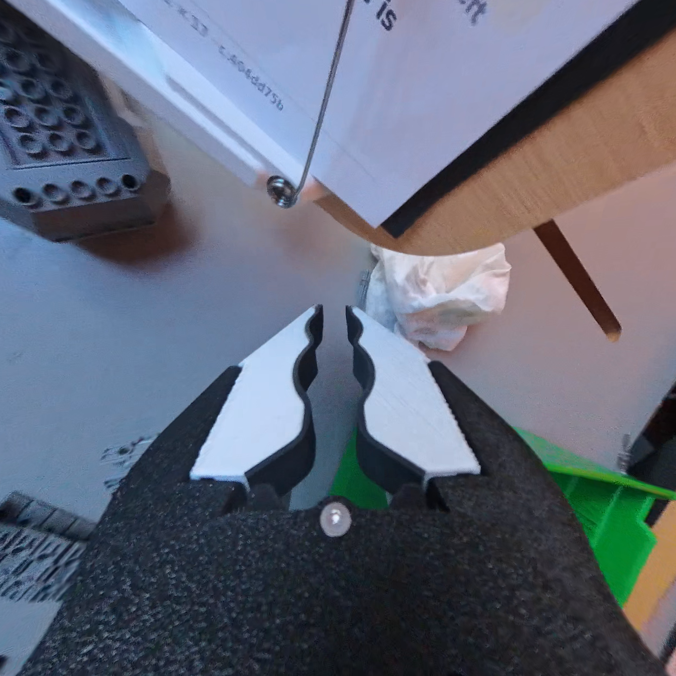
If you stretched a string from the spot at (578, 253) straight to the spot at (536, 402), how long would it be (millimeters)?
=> The distance is about 144 millimeters.
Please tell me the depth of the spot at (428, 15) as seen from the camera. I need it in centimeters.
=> Roughly 6.3 centimeters.
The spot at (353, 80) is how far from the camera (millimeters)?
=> Roughly 76 millimeters.
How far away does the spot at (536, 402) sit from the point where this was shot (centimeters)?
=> The depth is 28.1 centimeters.
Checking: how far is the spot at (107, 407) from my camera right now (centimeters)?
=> Somewhere near 15.7 centimeters.
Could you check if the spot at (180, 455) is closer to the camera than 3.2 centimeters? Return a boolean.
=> False
